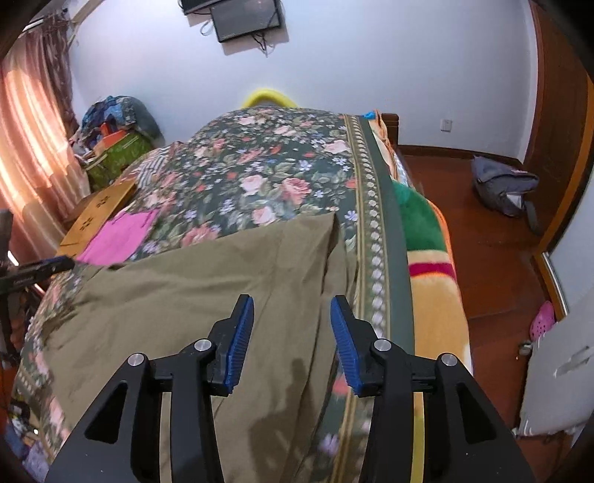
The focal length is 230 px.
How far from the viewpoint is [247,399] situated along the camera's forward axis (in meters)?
0.152

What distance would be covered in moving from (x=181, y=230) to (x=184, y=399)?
34.2 centimetres

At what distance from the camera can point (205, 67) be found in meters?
1.075

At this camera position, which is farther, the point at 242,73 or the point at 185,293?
the point at 242,73

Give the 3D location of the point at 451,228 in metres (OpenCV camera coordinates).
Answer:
(0.783, -0.087, 0.904)

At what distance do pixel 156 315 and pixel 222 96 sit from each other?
152.8cm

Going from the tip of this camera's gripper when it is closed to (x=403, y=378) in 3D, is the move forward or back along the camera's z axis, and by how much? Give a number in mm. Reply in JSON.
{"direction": "back", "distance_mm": 71}

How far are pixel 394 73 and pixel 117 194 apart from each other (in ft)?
5.305

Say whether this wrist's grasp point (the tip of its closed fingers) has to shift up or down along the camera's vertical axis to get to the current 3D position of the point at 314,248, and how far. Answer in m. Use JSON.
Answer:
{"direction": "up", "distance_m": 0.035}

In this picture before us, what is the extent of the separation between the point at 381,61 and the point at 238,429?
1609mm

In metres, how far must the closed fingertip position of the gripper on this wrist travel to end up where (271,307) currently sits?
0.095

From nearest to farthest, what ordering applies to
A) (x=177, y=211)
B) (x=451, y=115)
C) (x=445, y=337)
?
(x=445, y=337) → (x=177, y=211) → (x=451, y=115)

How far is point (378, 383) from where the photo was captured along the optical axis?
0.203 ft

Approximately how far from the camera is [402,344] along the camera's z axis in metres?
0.192

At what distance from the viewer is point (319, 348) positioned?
0.630ft

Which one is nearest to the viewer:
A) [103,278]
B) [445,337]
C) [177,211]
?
[445,337]

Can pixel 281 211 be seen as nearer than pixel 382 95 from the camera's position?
Yes

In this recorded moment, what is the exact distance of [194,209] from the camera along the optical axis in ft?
1.175

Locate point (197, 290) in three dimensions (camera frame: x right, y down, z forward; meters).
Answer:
(-0.101, 0.048, 0.234)

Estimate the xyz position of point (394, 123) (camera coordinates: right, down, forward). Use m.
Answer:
(0.404, -0.475, 0.723)

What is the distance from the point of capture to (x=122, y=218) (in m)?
0.461

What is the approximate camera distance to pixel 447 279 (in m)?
0.253

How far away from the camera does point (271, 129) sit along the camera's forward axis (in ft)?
1.851

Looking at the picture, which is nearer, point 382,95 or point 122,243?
point 122,243

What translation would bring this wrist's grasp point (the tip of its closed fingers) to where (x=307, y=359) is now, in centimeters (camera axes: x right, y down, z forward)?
(1.4, 6.2, 5.4)

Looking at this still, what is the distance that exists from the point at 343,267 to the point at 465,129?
174.6 centimetres

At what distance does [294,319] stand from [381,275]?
11.6 cm
